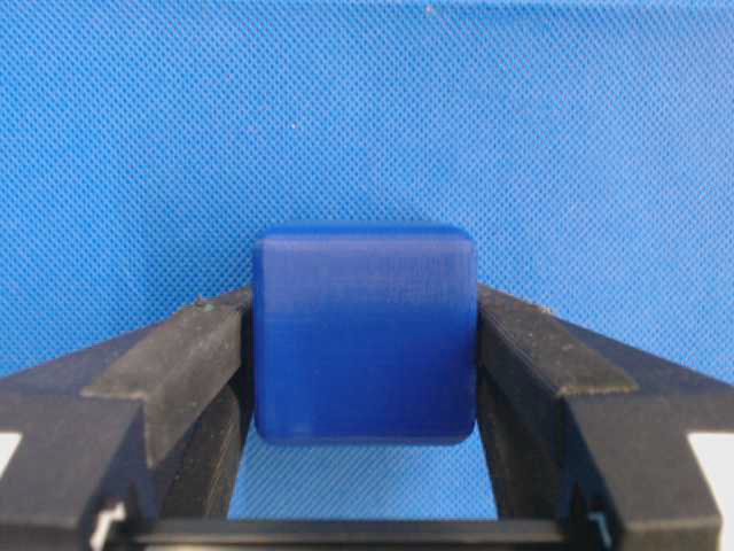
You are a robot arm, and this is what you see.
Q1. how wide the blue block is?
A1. 4 centimetres

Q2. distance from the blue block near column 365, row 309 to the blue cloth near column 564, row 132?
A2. 5 centimetres

